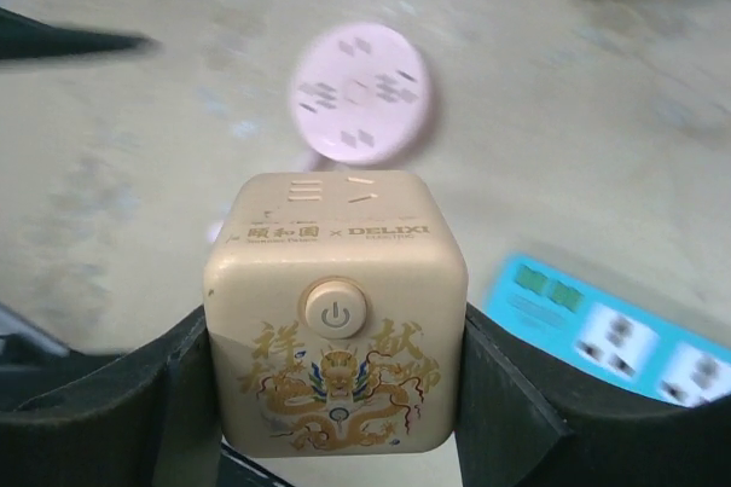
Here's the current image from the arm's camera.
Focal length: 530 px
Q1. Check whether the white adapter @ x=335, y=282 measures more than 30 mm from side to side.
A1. yes

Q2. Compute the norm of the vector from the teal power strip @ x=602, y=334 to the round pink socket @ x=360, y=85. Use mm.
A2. Approximately 225 mm.

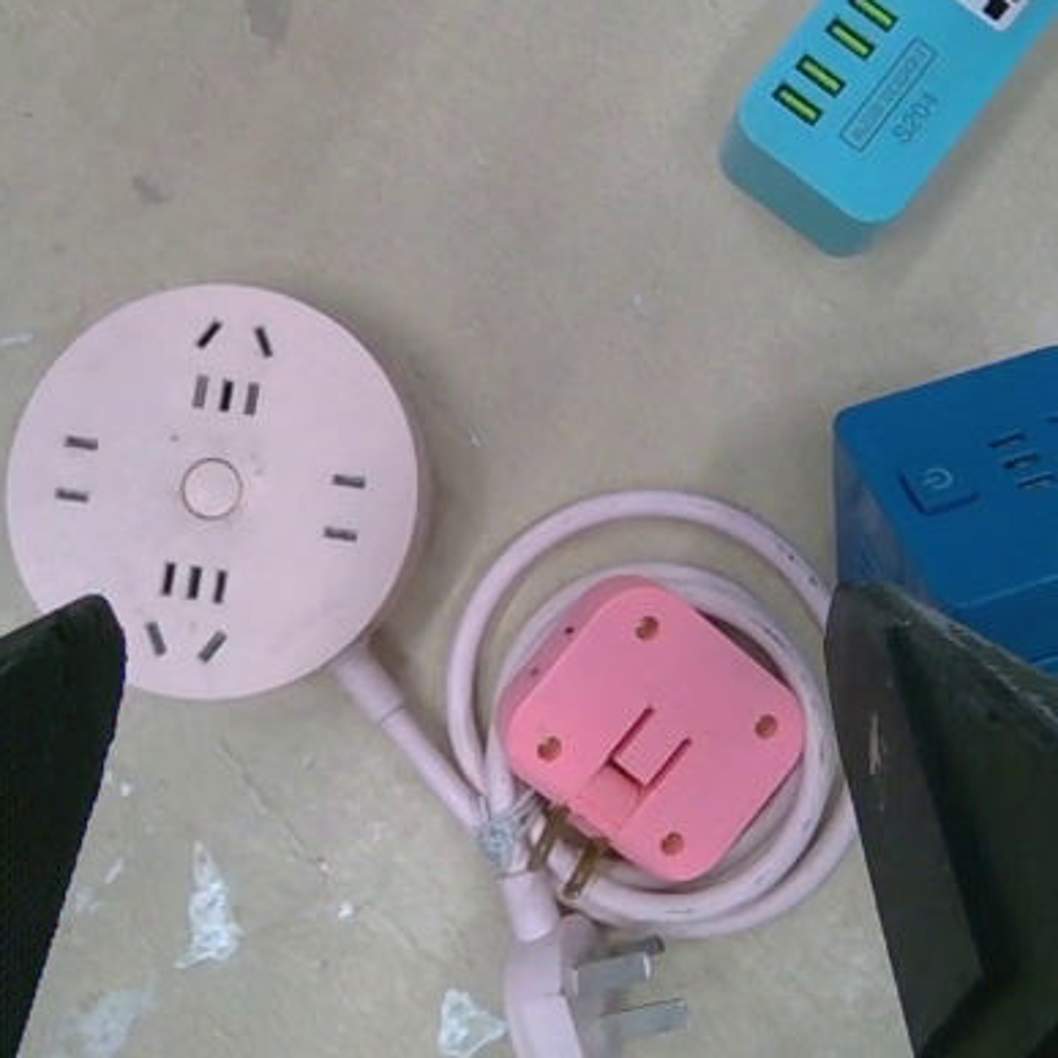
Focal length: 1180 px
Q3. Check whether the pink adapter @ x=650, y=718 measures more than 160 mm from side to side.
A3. no

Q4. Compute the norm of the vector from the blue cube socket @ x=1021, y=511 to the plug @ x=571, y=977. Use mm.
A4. Approximately 145 mm.

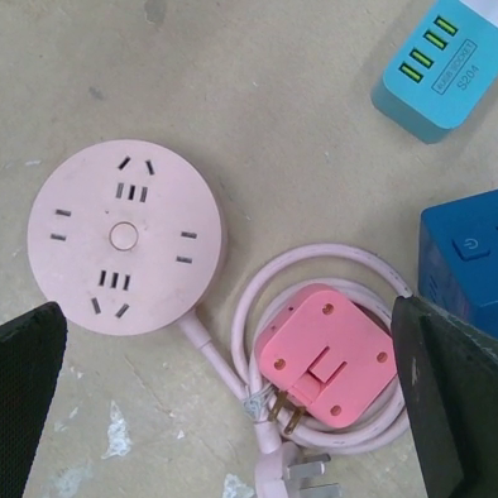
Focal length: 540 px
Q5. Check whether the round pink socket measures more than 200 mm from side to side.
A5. no

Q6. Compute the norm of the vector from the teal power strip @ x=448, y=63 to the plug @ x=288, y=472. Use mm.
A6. Approximately 219 mm.

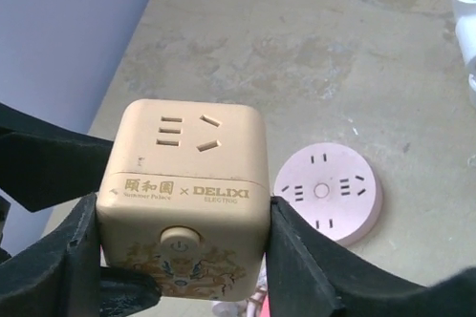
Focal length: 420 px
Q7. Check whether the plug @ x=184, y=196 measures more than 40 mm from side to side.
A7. yes

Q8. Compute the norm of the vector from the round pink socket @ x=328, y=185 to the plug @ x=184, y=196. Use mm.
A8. Approximately 306 mm.

